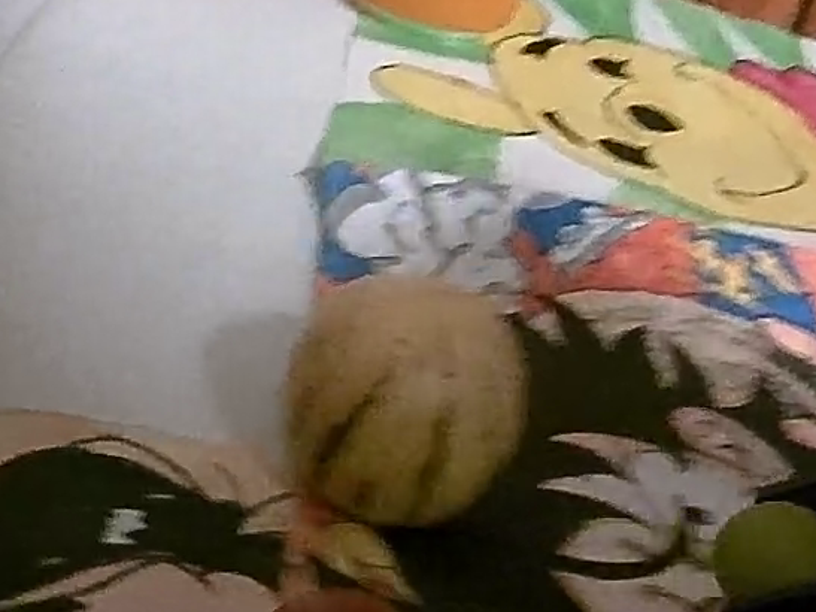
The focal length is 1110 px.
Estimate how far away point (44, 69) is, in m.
0.363
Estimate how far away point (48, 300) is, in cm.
27.9
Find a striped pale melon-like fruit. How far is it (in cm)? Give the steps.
Position in the image: (409, 382)
Edges: (407, 278), (407, 526)
Apparent size = 526 − 278 = 248 px
Real size ≈ 5.2 cm
Distance from the camera = focal length × real size / apparent size = 1110 × 5.2 / 248 = 23.3 cm
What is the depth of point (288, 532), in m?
0.238
